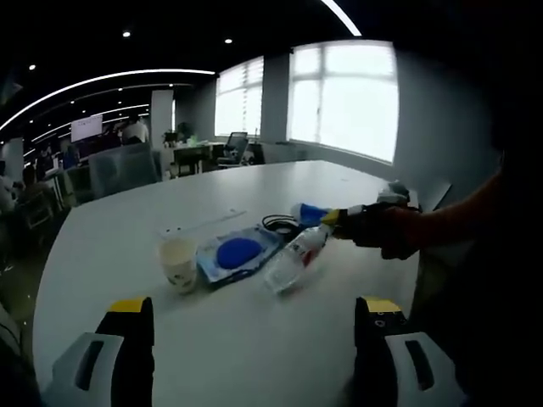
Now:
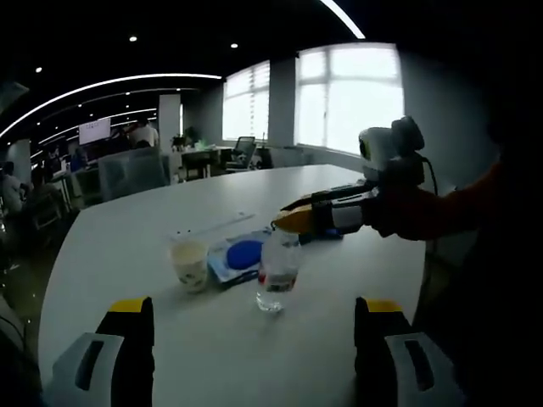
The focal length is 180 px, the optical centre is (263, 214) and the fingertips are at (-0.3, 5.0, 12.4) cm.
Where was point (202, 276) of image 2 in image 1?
[191, 277]
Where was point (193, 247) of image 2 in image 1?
[183, 245]
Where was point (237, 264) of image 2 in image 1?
[227, 263]
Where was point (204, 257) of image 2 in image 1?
[193, 256]
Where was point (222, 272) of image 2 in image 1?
[212, 272]
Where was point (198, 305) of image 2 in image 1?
[187, 306]
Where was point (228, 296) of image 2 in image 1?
[219, 296]
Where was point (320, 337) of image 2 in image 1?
[316, 336]
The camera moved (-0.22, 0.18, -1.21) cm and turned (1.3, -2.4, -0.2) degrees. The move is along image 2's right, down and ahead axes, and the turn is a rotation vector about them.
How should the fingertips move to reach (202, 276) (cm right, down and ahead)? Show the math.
In image 1: (191, 277)
Lens distortion: small
With the camera's turn undone = (191, 277) rotated by (-1.3, 2.4, 0.2) degrees = (199, 280)
Parallax in y = 280 - 276 = 4 px, too small to triangulate
Estimated depth: about 29.5 cm
Right of the camera: about -10.9 cm
Down from the camera: about 11.1 cm
From the fingertips = (right, down, depth) - fingertips = (-10.9, 11.1, 29.5) - (-0.3, 5.0, 12.4) = (-10.6, 6.1, 17.1) cm
Between the fingers? no
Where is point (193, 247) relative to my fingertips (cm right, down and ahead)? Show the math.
In image 1: (183, 245)
Lens distortion: small
With the camera's turn undone = (183, 245) rotated by (-1.3, 2.4, 0.2) degrees = (191, 248)
Parallax in x = 191 - 193 = -2 px, too small to triangulate
Estimated depth: about 32.0 cm
Right of the camera: about -13.2 cm
Down from the camera: about 6.1 cm
From the fingertips = (right, down, depth) - fingertips = (-13.2, 6.1, 32.0) - (-0.3, 5.0, 12.4) = (-12.9, 1.1, 19.6) cm
Between the fingers? no
